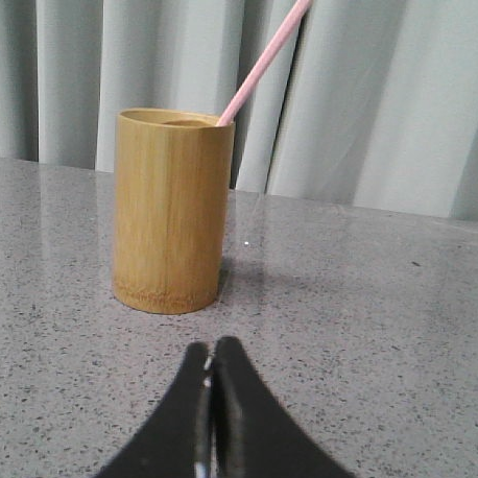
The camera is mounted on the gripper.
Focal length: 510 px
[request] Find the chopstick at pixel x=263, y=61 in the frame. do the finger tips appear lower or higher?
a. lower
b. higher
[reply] a
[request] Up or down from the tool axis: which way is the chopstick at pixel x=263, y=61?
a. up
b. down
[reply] a
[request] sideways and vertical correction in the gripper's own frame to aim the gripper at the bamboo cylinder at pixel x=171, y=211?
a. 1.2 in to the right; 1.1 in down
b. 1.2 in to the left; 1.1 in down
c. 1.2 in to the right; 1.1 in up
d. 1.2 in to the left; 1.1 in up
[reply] b
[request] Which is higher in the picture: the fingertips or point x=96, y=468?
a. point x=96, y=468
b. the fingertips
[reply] b
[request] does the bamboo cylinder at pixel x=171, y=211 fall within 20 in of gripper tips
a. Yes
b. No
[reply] a
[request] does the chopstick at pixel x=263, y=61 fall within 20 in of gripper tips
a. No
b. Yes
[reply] b
